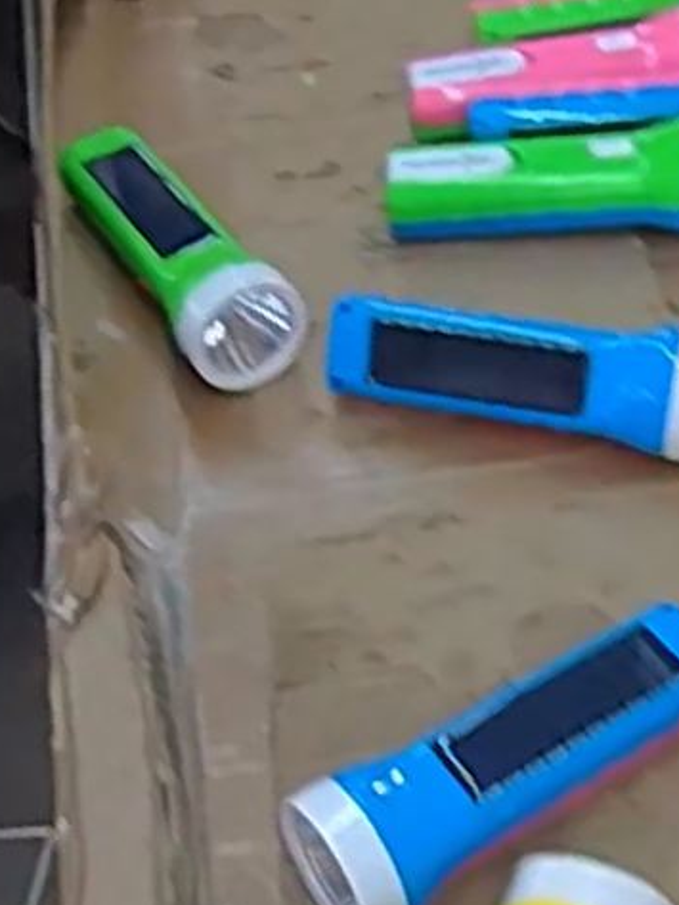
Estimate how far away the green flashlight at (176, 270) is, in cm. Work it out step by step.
Edges: (102, 130), (277, 379)
Real span ≈ 13.9 cm
Span in the image = √((277 - 102)² + (379 - 130)²) = 304 px
Focal length ≈ 1430 px
Depth = focal length × real span / span in the image = 1430 × 13.9 / 304 = 65.4 cm
